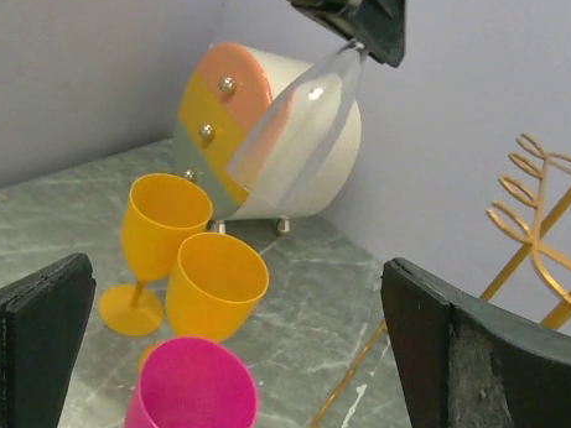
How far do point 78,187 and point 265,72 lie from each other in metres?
0.310

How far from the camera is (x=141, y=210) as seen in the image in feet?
1.600

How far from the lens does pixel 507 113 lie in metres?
0.692

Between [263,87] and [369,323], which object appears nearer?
[263,87]

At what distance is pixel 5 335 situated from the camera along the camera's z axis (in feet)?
0.321

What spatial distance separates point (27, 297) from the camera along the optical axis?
0.353 feet

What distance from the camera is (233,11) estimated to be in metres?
0.832

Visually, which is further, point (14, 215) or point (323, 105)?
point (14, 215)

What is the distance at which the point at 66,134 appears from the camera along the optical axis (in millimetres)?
696

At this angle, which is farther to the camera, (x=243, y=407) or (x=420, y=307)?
(x=243, y=407)

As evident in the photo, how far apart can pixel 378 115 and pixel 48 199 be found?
505 millimetres

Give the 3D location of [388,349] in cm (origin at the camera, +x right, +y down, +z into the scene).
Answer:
(14.2, 18.8, 68.8)

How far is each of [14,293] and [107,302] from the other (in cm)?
46.4

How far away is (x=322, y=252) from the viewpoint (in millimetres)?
804

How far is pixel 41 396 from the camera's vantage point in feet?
0.370

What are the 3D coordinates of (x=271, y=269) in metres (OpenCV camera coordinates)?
(-0.021, 0.080, 0.716)

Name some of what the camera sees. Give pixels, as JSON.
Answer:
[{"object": "rack", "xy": [561, 264]}, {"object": "glass", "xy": [302, 130]}]

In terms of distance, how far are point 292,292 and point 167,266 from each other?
268mm
